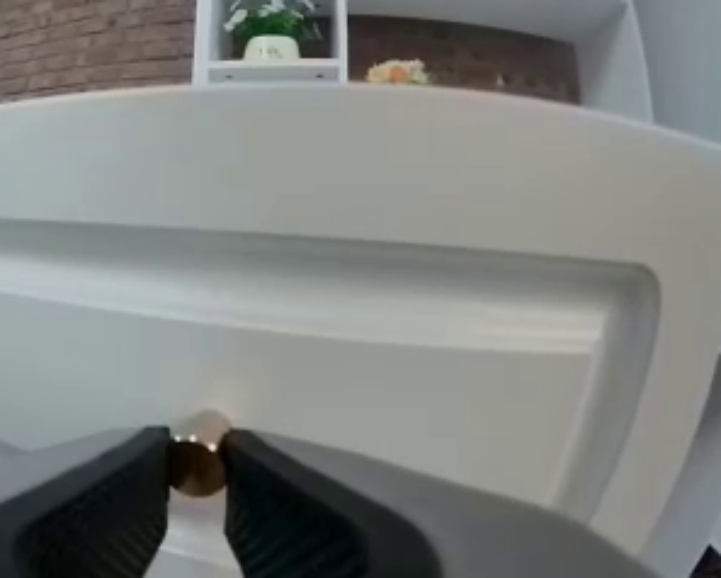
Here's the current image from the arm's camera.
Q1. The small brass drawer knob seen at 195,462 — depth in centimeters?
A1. Around 9.5 cm

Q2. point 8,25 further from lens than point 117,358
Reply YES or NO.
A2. YES

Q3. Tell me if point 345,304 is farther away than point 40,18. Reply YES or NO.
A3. NO

